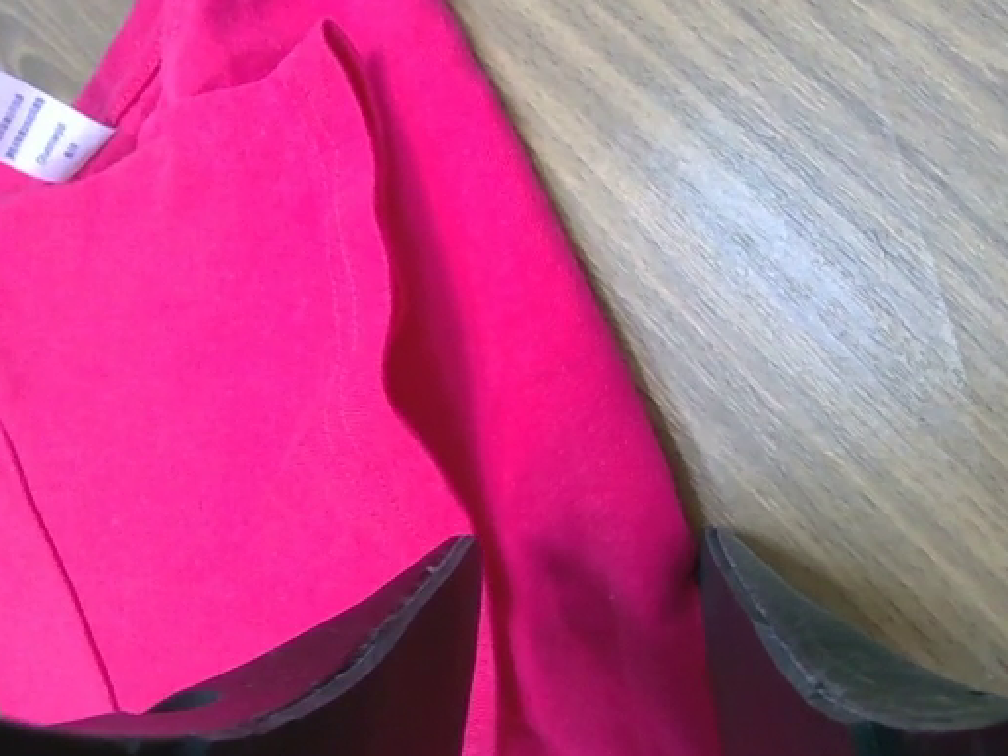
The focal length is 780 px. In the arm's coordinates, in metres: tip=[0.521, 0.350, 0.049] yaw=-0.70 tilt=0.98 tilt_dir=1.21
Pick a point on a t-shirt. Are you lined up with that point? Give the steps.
T-shirt: pixel (221, 362)
Where the gripper would land if lowered straight down: (595, 544)
Offset right in the image: about -0.107 m
Offset up in the image: about 0.043 m
Image right, in the arm's axes = (cos(yaw), sin(yaw)) = (cos(-0.70), sin(-0.70)) = (0.765, -0.644)
Image up, in the arm's axes = (-sin(yaw), cos(yaw)) = (0.644, 0.765)
Move = offset right * image right + offset up * image up = -0.107 * (0.765, -0.644) + 0.043 * (0.644, 0.765) = (-0.054, 0.102) m
Goal = tip + move = (0.521, 0.350) + (-0.054, 0.102) = (0.467, 0.452) m
Distance to move = sqrt((-0.054)^2 + 0.102^2) = 0.115 m
Lined up (within 0.02 m)? 0.115 >= 0.02, so no
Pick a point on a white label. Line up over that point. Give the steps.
White label: pixel (42, 134)
Where the gripper would land if lowered straight down: (595, 544)
Offset right in the image: about -0.163 m
Offset up in the image: about 0.108 m
Image right, in the arm's axes = (cos(yaw), sin(yaw)) = (cos(-0.70), sin(-0.70)) = (0.765, -0.644)
Image up, in the arm's axes = (-sin(yaw), cos(yaw)) = (0.644, 0.765)
Move = offset right * image right + offset up * image up = -0.163 * (0.765, -0.644) + 0.108 * (0.644, 0.765) = (-0.055, 0.188) m
Goal = tip + move = (0.521, 0.350) + (-0.055, 0.188) = (0.466, 0.538) m
Distance to move = sqrt((-0.055)^2 + 0.188^2) = 0.196 m
Lined up before moving (within 0.02 m)? 0.196 >= 0.02, so no
